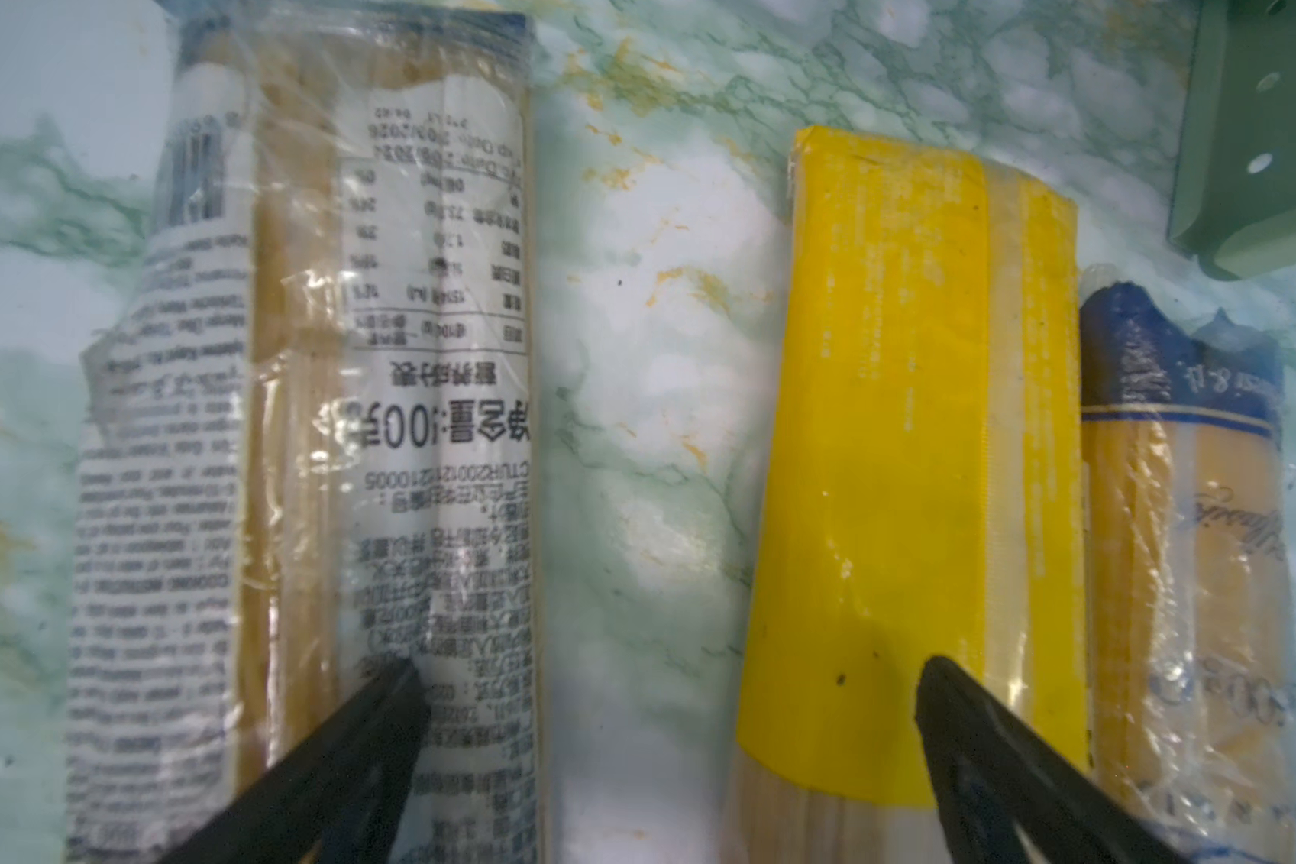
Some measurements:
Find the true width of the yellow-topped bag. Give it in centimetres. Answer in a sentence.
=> The width across the yellow-topped bag works out to 7.2 cm.
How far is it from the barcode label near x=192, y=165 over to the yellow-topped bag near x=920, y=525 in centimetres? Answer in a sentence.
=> Measured point to point, the barcode label near x=192, y=165 and the yellow-topped bag near x=920, y=525 are 15.6 cm apart.
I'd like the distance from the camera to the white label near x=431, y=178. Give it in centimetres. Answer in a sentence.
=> The white label near x=431, y=178 appears at a camera distance of 9.9 cm.
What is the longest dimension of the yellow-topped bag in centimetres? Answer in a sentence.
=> The longest side of the yellow-topped bag is approximately 13.9 cm.
